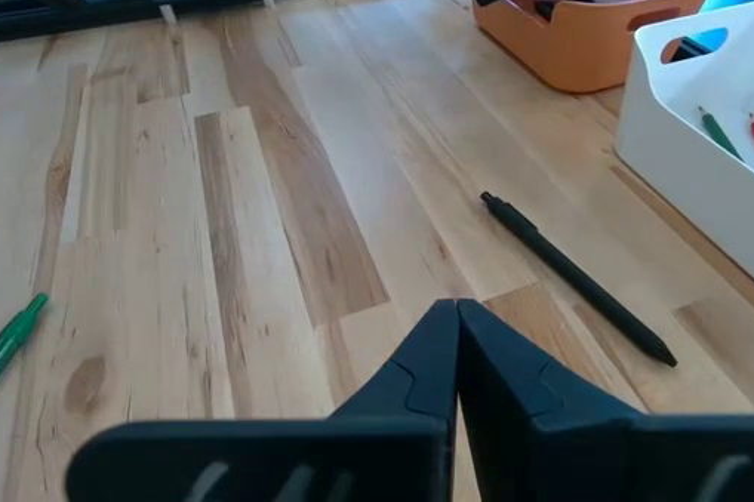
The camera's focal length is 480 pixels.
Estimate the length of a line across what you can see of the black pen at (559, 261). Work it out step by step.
True size ≈ 14.2 cm
Edges: (483, 193), (674, 365)
Size in the image = √((674 − 483)² + (365 − 193)²) = 257 px
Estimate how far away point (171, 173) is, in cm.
33.3
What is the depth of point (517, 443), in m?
0.06
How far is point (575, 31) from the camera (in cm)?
35.1
